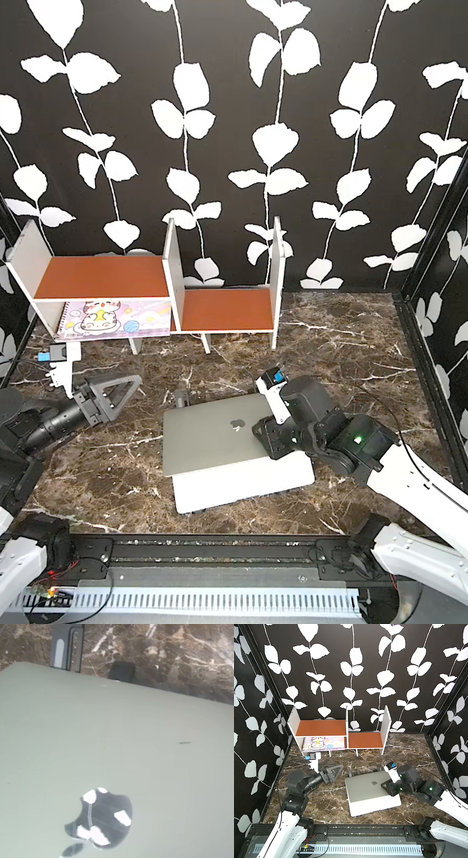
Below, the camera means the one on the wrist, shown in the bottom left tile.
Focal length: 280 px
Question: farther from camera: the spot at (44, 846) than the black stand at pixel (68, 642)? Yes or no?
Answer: no

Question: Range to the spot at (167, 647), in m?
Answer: 0.33 meters

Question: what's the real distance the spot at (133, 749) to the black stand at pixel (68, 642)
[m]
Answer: 0.13 meters

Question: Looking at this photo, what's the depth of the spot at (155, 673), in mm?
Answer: 328 millimeters

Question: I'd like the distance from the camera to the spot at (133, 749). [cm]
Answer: 16 centimeters

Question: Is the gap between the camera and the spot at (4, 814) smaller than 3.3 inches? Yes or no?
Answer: no

